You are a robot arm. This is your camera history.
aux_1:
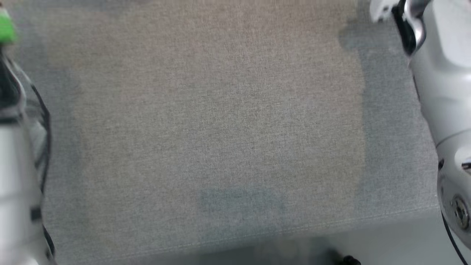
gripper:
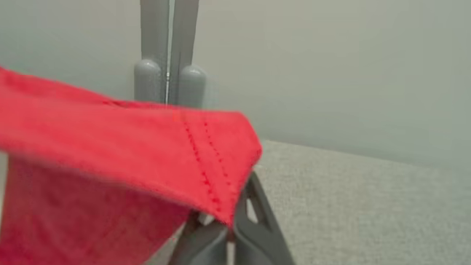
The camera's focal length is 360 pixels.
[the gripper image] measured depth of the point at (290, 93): 22.4 inches.
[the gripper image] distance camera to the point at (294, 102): 22.8 inches.
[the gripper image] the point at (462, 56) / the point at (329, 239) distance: 16.6 inches.
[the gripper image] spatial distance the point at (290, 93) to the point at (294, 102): 0.8 inches.
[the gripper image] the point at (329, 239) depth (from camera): 8.9 inches.
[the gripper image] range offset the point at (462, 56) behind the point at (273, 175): 9.9 inches.
